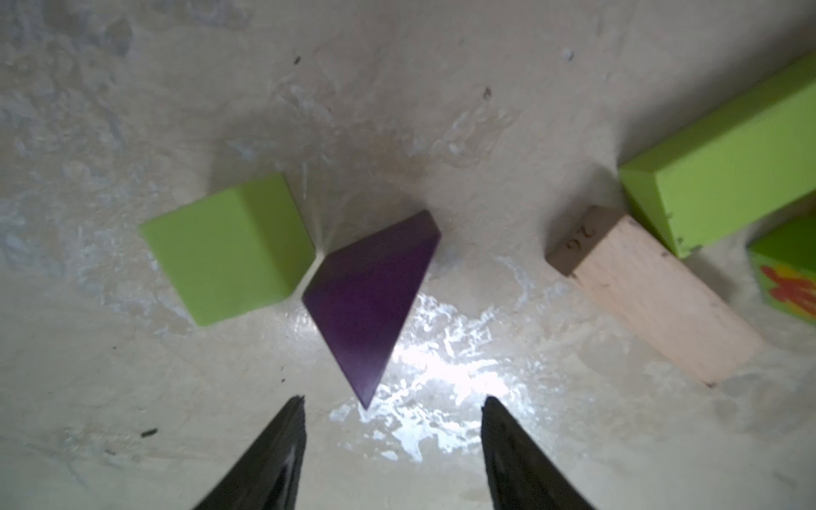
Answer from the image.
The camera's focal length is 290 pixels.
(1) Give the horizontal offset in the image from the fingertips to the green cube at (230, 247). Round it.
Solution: left by 4 cm
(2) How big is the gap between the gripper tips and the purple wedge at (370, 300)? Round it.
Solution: 4 cm
